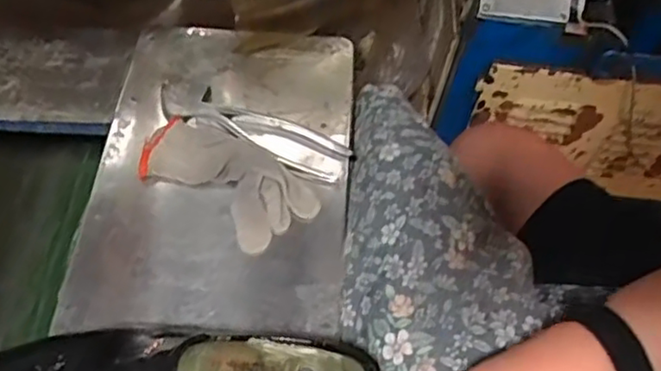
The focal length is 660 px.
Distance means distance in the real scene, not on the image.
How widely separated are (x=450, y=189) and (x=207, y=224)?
8.14 inches

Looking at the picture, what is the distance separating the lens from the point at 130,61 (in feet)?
2.169

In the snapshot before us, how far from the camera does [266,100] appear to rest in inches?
25.32

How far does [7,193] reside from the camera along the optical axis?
58.8 cm

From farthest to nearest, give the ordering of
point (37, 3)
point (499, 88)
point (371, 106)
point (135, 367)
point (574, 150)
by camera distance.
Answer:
point (574, 150)
point (499, 88)
point (37, 3)
point (371, 106)
point (135, 367)

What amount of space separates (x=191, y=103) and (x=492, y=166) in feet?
0.993

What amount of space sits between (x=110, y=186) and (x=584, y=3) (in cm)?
76.5

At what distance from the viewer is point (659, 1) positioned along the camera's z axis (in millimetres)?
1041

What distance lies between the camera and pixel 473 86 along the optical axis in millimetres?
1024

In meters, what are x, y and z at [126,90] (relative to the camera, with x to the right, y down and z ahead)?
(-0.197, -0.092, 0.636)

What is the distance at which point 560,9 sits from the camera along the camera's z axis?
984 mm

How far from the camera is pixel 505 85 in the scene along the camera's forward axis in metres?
1.021

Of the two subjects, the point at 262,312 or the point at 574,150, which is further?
the point at 574,150

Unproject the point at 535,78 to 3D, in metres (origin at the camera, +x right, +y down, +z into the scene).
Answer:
(0.313, -0.163, 1.007)

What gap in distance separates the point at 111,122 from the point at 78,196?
83 mm

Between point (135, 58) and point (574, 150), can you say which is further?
point (574, 150)

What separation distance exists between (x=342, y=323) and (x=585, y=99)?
0.706m

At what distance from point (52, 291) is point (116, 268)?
5.3cm

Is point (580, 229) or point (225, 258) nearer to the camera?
point (225, 258)

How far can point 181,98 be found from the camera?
63.4cm

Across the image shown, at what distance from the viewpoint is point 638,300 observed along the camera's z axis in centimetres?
39.5

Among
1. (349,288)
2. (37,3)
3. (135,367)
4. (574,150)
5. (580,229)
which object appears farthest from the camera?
(580,229)

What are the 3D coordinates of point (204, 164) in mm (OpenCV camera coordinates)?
(-113, -19, 590)
